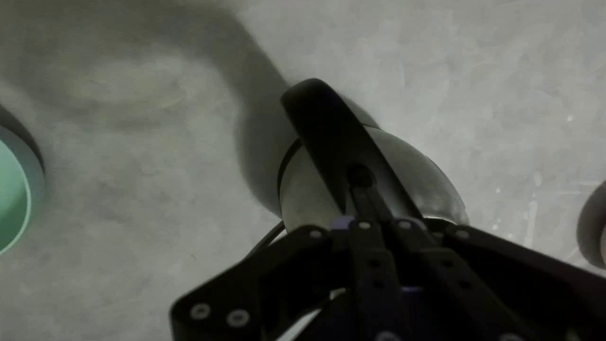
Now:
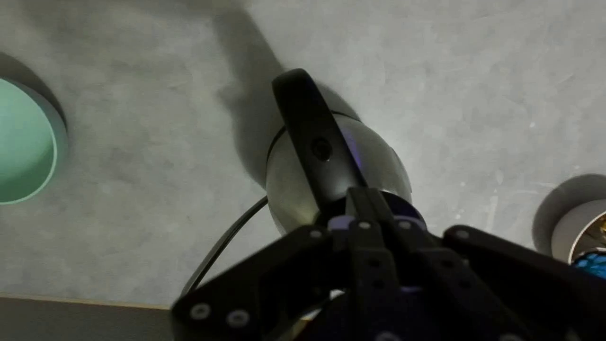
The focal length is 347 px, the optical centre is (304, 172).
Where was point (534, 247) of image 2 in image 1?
[580, 253]
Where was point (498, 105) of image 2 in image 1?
[531, 99]
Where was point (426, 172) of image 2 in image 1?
[457, 181]
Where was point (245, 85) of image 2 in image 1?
[248, 100]
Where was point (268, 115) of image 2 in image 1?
[275, 131]
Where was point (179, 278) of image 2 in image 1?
hidden
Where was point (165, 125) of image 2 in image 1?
[159, 152]
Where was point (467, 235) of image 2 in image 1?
on the gripper
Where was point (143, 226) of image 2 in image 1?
[140, 270]
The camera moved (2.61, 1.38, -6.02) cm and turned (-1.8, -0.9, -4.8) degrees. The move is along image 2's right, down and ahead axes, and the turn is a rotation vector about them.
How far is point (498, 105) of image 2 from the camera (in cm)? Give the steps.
In image 1: (531, 99)
Lens distortion: small
With the camera's turn undone = (531, 99) rotated by (1.8, 0.9, 4.8) degrees = (546, 107)
Disparity in x = 546 - 498 = 48 px
Pixels from centre = 546 - 304 = 242 px
Depth = (focal length · move right - pixels from centre · move ahead) / disparity = (347 · 2.61 - 242 · (-6.02)) / 48 = (905.67 - (-1456.84)) / 48 = 2362.51 / 48 = 49.2 cm
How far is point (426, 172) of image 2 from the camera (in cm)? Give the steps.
In image 1: (457, 181)
Lens distortion: small
With the camera's turn undone = (457, 181) rotated by (1.8, 0.9, 4.8) degrees = (463, 183)
Disparity in x = 463 - 426 = 37 px
Pixels from centre = 463 - 304 = 159 px
Depth = (focal length · move right - pixels from centre · move ahead) / disparity = (347 · 2.61 - 159 · (-6.02)) / 37 = (905.67 - (-957.18)) / 37 = 1862.85 / 37 = 50.3 cm
